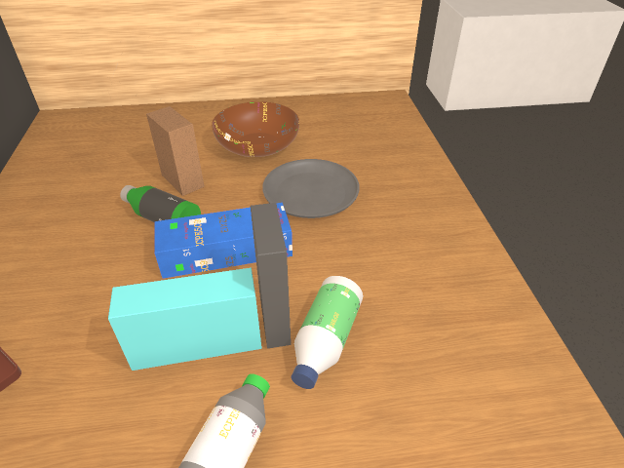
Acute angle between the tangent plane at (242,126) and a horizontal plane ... 37 deg
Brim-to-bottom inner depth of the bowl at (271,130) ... 2 inches
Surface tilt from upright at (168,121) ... 90 deg
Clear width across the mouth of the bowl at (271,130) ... 7 inches
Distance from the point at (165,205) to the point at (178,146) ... 4 inches
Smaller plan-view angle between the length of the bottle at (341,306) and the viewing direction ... 21 deg
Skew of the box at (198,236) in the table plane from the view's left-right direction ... 14 deg
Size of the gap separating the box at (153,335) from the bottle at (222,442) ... 2 inches
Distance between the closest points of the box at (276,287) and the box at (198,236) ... 3 inches
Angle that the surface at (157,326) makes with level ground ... 90 deg
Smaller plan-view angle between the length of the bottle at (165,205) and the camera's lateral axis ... 30 deg
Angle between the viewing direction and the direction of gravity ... 48 deg
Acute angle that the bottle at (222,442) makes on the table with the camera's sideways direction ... 68 deg
